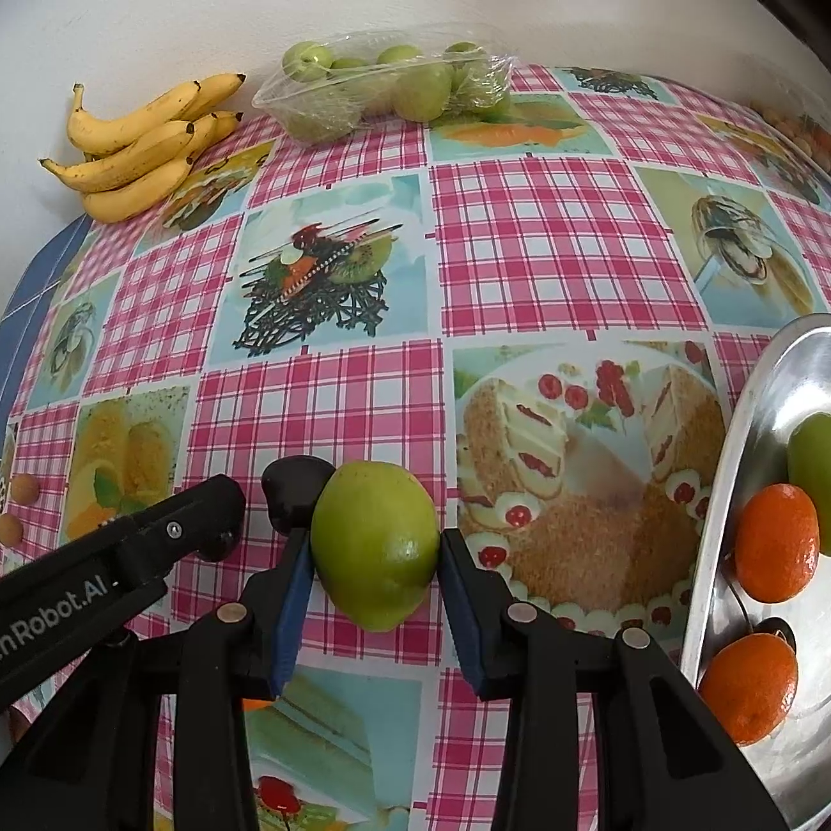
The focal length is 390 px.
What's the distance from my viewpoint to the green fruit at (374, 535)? 0.103 m
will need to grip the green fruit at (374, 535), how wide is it 0.037 m
